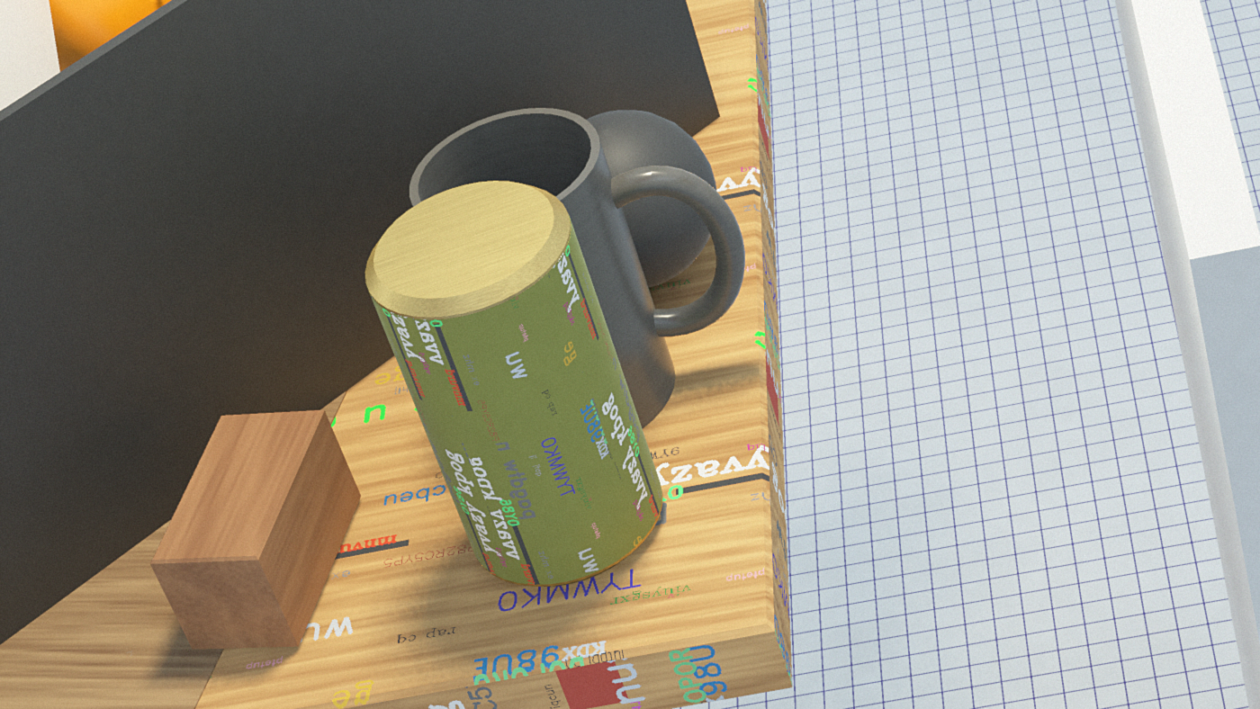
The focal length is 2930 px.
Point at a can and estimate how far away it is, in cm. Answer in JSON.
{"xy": [517, 381], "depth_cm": 89.6}
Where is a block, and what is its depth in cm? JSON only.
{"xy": [257, 531], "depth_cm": 94.7}
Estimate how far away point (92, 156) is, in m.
0.961
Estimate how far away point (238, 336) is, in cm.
102.5
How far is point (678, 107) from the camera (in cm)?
112.4
